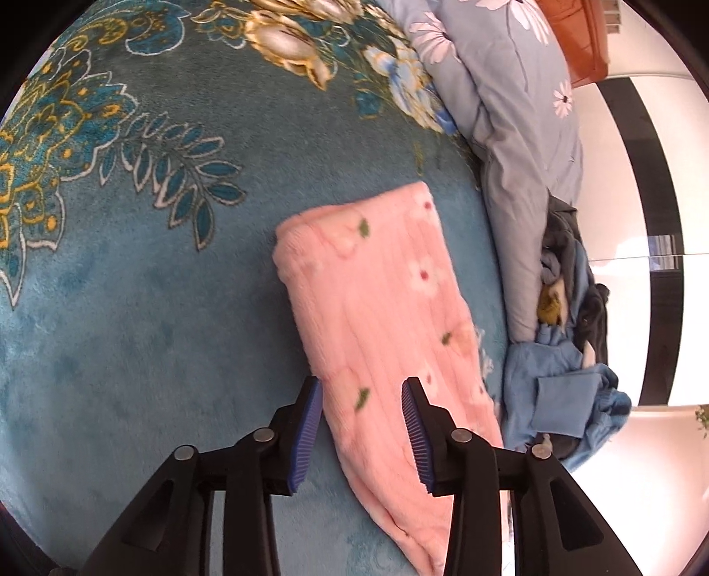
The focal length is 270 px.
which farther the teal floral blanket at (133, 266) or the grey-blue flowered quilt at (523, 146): the grey-blue flowered quilt
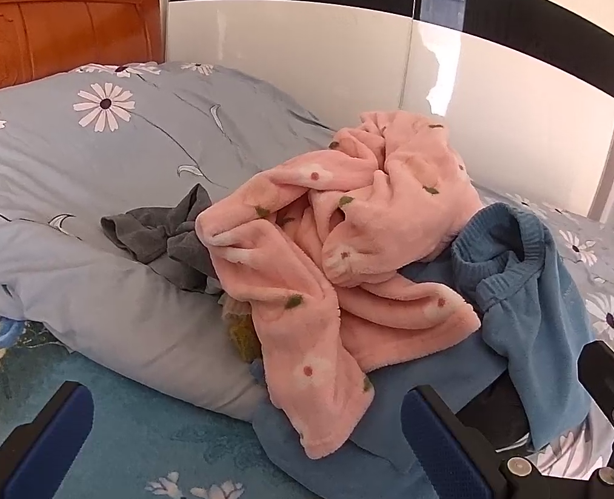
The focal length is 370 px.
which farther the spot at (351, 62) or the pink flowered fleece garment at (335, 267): the spot at (351, 62)
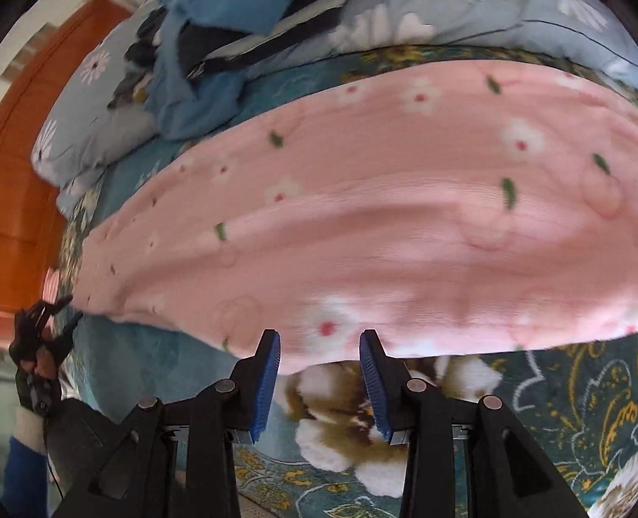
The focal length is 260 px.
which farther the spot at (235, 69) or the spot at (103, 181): the spot at (103, 181)
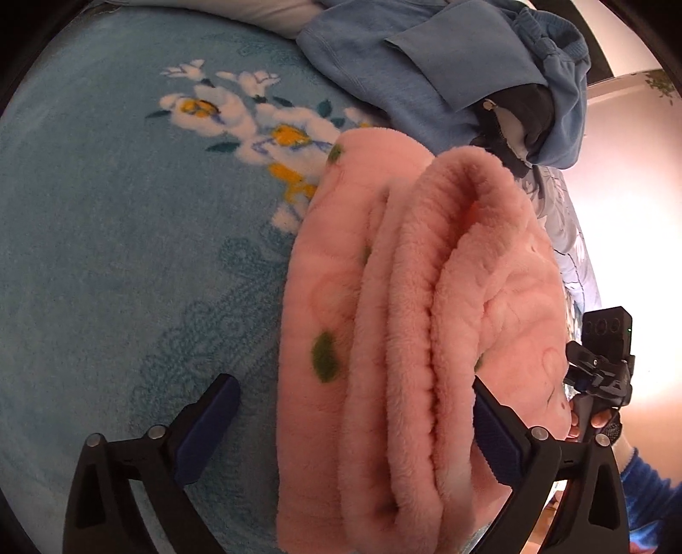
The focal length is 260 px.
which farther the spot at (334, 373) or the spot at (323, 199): the spot at (323, 199)
